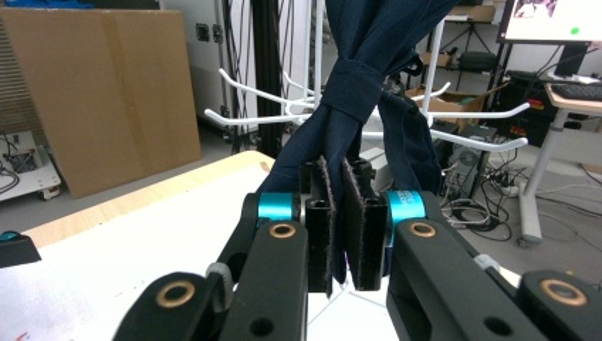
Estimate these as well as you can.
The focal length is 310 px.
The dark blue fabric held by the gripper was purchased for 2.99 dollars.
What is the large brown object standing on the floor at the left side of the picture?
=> A cardboard box
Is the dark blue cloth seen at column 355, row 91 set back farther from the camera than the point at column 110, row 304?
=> no
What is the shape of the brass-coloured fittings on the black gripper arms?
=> Round, ring-like
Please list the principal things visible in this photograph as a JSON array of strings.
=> ["black gripper", "dark blue cloth", "white rack with prongs", "cardboard box", "table with a white top", "monitor", "keyboard", "desk", "cables"]
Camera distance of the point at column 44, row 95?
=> about 1.44 meters
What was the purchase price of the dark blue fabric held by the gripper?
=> 2.99 dollars
